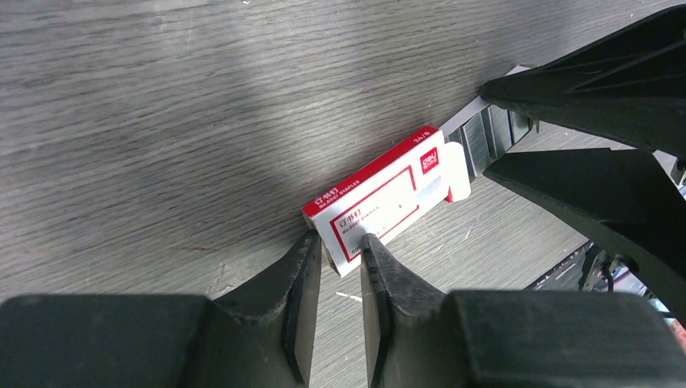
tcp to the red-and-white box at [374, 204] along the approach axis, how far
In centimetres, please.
1.1

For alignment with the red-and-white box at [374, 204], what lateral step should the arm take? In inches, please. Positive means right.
0.6

